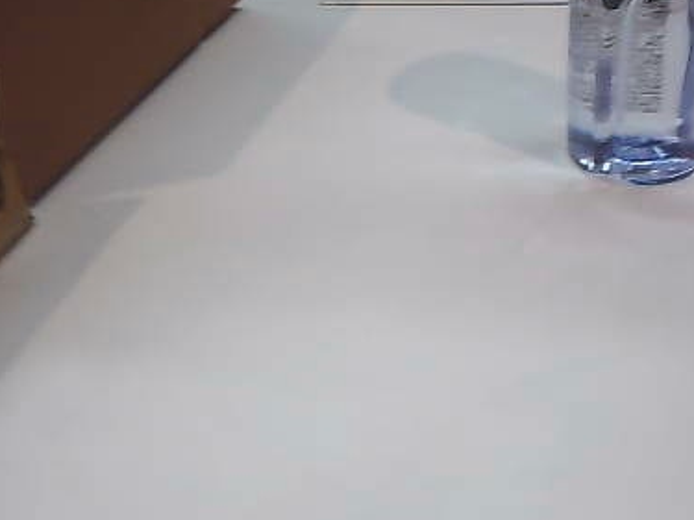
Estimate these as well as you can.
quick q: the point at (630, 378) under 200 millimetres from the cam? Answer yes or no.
No

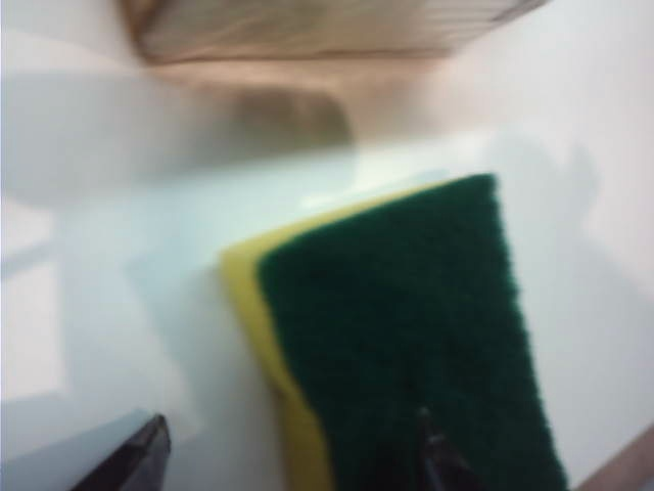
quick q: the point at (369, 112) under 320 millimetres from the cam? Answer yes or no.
Yes

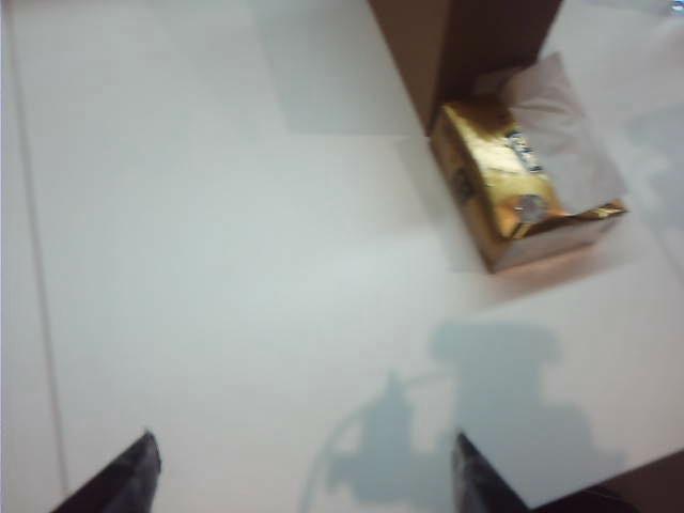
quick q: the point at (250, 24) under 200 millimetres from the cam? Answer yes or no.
No

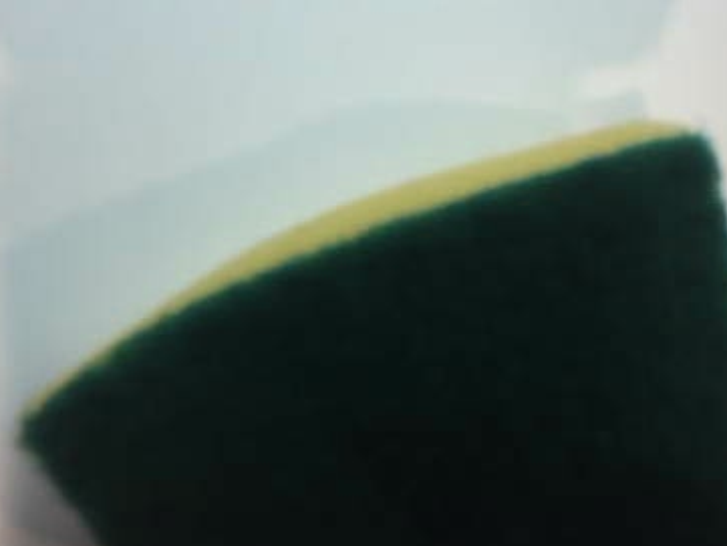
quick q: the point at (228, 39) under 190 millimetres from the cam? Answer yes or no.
Yes

